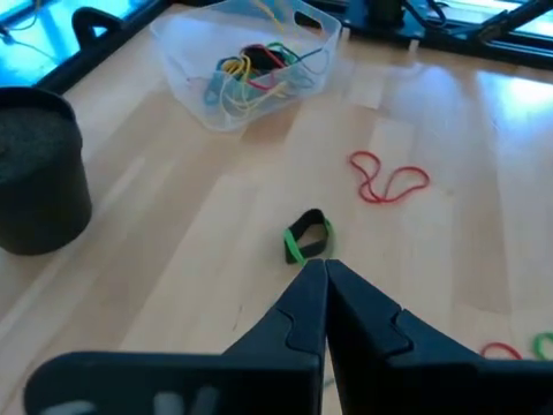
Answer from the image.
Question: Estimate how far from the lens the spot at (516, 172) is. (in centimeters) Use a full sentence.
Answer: Along the camera's viewing axis, the spot at (516, 172) is 40.4 cm out.

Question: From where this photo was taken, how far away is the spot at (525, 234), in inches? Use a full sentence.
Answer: From the viewpoint of this photo, the spot at (525, 234) is 13.7 in away.

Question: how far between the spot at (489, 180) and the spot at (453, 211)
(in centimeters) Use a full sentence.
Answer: Going straight from the spot at (489, 180) to the spot at (453, 211) covers 6.9 cm.

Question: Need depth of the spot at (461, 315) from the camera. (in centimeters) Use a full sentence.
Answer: Measured from the camera, the spot at (461, 315) is 29.4 cm away.

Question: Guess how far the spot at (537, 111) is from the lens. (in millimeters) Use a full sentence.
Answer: Measured from the camera, the spot at (537, 111) is 481 mm away.

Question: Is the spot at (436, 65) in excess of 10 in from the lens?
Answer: yes

